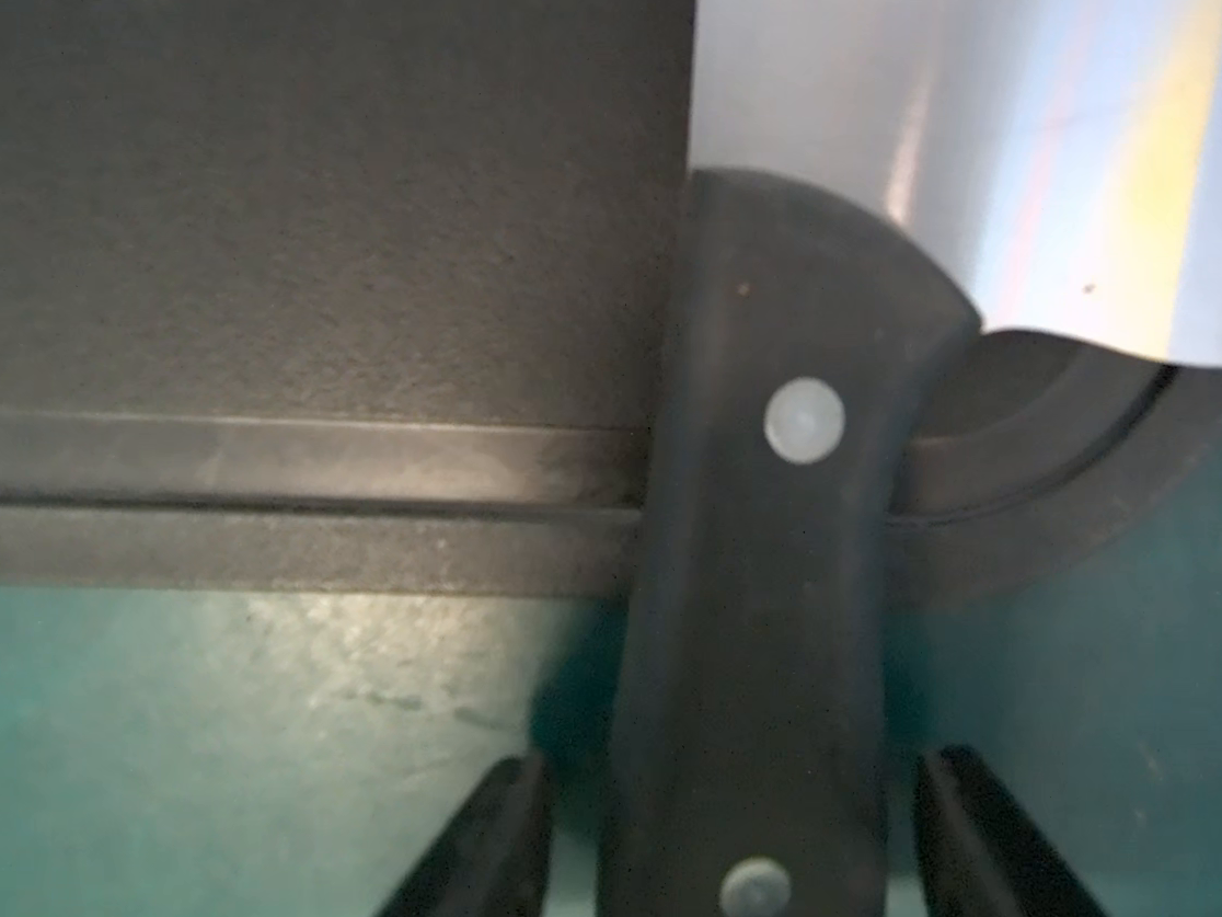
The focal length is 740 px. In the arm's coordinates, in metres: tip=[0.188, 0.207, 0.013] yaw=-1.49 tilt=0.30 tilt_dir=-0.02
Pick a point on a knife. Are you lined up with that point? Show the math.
Knife: pixel (1011, 49)
Going straight down, the gripper lands at: (718, 831)
Error right in the image: about 0.030 m
Error up in the image: about 0.087 m
Image right, in the arm's axes = (cos(yaw), sin(yaw)) = (cos(-1.49), sin(-1.49)) = (0.081, -0.997)
Image up, in the arm's axes = (-sin(yaw), cos(yaw)) = (0.997, 0.081)
Move = error right * image right + error up * image up = 0.030 * (0.081, -0.997) + 0.087 * (0.997, 0.081) = (0.089, -0.023) m
Goal = tip + move = (0.188, 0.207) + (0.089, -0.023) = (0.277, 0.184) m
Length of the move = sqrt(0.089^2 + (-0.023)^2) = 0.092 m
Lined up (within 0.02 m)? 0.092 >= 0.02, so no
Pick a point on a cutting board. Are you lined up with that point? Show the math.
Cutting board: pixel (180, 109)
Going straight down, the gripper lands at: (718, 831)
Error right in the image: about -0.060 m
Error up in the image: about 0.083 m
Image right, in the arm's axes = (cos(yaw), sin(yaw)) = (cos(-1.49), sin(-1.49)) = (0.081, -0.997)
Image up, in the arm's axes = (-sin(yaw), cos(yaw)) = (0.997, 0.081)
Move = error right * image right + error up * image up = -0.060 * (0.081, -0.997) + 0.083 * (0.997, 0.081) = (0.078, 0.067) m
Goal = tip + move = (0.188, 0.207) + (0.078, 0.067) = (0.266, 0.274) m
Length of the move = sqrt(0.078^2 + 0.067^2) = 0.103 m
Lined up (within 0.02 m)? 0.103 >= 0.02, so no
